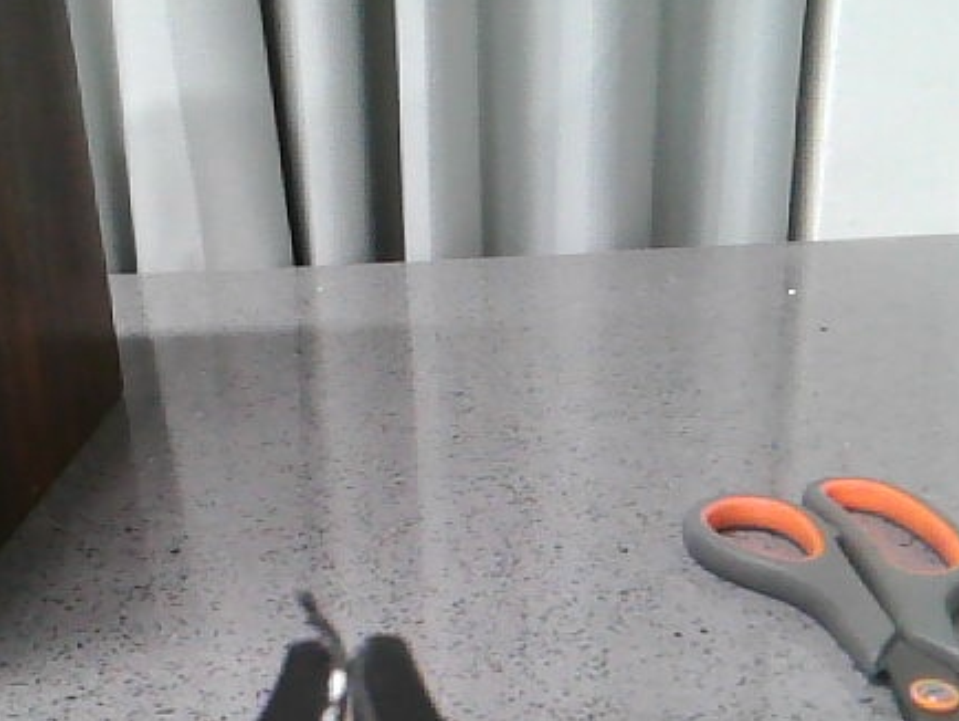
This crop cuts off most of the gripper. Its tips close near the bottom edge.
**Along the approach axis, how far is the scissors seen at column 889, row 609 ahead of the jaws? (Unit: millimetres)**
153 millimetres.

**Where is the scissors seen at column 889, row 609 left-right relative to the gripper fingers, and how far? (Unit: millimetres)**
Right 144 millimetres.

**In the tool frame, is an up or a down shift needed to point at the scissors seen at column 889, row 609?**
Down.

